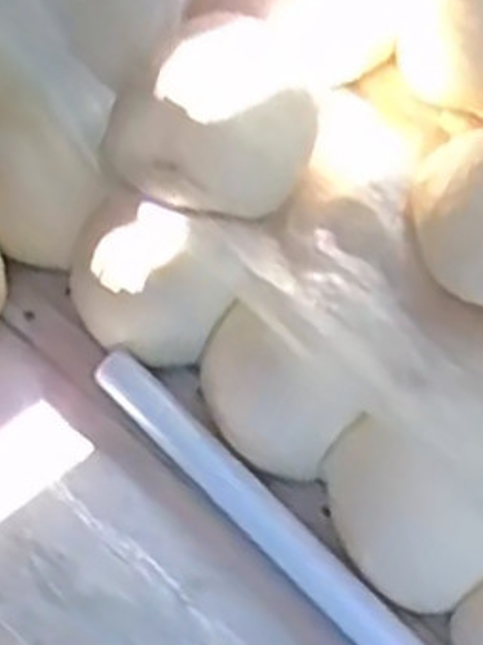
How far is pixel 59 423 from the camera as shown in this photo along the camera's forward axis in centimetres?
59.5

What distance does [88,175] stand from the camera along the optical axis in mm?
613

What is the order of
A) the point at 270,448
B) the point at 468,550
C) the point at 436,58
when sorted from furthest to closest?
the point at 436,58, the point at 270,448, the point at 468,550

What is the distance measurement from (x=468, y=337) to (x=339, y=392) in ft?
0.234

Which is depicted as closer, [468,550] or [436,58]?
[468,550]

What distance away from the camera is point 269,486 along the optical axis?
57.8 cm

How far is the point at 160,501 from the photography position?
0.576 metres

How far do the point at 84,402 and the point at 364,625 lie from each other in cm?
18.1

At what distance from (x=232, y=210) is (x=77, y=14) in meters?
0.171

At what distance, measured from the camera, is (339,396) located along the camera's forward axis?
1.808ft

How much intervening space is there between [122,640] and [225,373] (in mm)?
140

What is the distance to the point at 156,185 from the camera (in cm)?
60.8

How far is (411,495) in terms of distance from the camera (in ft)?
1.722

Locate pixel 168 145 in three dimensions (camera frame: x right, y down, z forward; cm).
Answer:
(-3.6, -8.5, 60.0)

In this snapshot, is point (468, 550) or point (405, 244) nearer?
point (468, 550)

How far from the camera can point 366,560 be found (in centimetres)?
54.6

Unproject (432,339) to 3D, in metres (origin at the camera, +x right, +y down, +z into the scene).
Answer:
(0.091, 0.008, 0.570)

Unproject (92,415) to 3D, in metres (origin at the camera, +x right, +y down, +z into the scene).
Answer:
(-0.075, 0.047, 0.598)

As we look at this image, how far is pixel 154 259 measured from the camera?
0.587m

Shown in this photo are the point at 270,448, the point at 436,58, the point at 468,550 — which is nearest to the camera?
the point at 468,550

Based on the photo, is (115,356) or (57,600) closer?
(57,600)

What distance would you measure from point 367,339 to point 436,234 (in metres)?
0.068

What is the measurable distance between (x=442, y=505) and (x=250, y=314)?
13.0 centimetres
